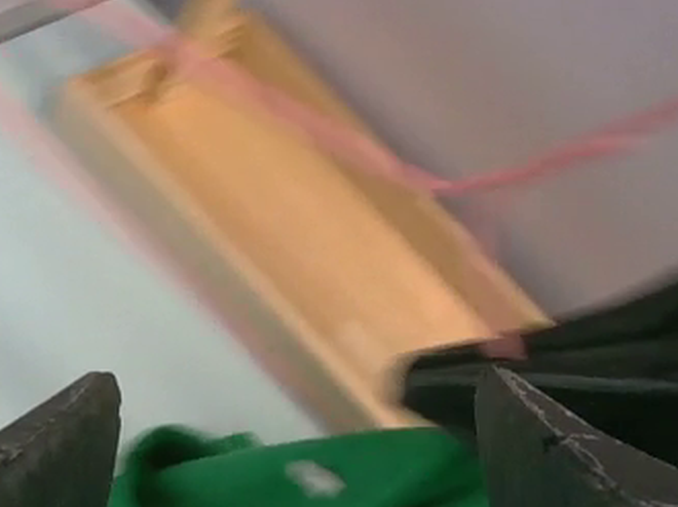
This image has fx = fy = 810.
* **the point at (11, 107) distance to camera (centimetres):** 67.0
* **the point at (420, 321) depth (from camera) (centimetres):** 76.3
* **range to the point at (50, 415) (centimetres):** 11.6
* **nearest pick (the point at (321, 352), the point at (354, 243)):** point at (321, 352)
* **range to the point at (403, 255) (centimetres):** 80.0
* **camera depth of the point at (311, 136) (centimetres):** 82.4
